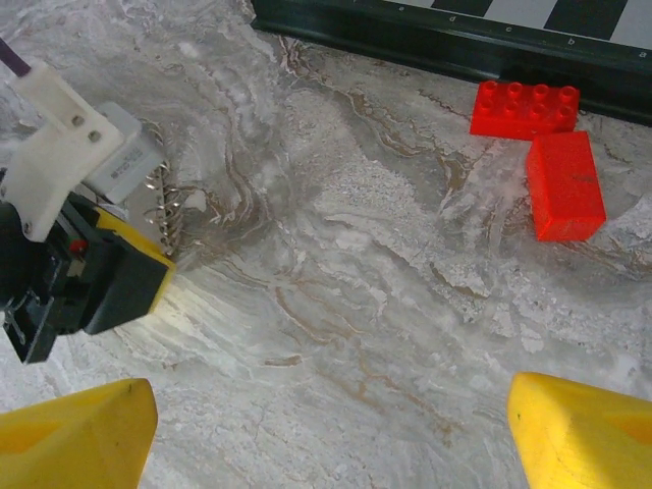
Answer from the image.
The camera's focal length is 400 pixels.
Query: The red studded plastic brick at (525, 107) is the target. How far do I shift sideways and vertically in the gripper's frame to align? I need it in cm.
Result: right: 13.2cm, up: 4.3cm
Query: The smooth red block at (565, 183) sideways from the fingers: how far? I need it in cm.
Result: right: 13.6cm
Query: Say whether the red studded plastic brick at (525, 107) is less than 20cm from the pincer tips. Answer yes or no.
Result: no
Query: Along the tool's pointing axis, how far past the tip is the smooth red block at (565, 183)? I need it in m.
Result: 0.150m
